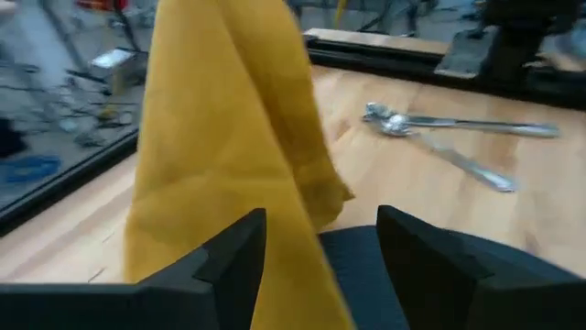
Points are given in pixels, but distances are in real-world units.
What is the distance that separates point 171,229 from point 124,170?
10.32 inches

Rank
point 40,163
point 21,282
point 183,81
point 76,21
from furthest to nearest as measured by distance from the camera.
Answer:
point 76,21, point 40,163, point 21,282, point 183,81

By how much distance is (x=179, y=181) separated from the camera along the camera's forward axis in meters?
0.134

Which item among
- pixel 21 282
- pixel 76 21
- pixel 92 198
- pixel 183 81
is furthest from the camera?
pixel 76 21

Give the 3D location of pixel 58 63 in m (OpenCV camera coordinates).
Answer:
(-2.155, -0.945, 2.662)

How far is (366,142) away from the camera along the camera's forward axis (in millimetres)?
359

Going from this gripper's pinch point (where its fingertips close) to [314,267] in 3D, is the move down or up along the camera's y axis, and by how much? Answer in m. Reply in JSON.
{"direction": "down", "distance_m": 0.027}

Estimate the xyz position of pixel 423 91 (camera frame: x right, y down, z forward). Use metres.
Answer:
(0.190, -0.113, 0.437)

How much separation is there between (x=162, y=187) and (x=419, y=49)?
536 mm

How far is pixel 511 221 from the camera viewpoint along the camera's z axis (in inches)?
10.15

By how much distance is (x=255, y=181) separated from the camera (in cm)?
13.2

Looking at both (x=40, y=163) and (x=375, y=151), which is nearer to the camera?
(x=375, y=151)

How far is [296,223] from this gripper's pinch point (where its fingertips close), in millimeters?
25

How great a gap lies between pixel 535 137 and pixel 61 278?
0.502 metres

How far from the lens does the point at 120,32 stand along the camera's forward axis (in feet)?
10.357

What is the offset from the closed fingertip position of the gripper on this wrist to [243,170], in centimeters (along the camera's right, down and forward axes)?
(-3.3, -1.8, 2.2)

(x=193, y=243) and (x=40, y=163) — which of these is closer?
(x=193, y=243)

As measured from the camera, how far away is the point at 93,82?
7.956 feet

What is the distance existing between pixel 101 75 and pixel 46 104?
460 mm

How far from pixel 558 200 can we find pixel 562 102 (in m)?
0.175

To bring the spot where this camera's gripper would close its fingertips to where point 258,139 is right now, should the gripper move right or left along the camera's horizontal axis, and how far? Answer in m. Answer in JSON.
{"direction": "left", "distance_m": 0.026}

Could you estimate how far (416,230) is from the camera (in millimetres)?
81

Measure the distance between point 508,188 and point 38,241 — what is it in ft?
1.504

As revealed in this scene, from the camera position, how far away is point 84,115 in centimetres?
214.4

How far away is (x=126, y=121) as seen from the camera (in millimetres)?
2021

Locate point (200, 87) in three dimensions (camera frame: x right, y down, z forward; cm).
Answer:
(-3.9, -3.3, 12.1)
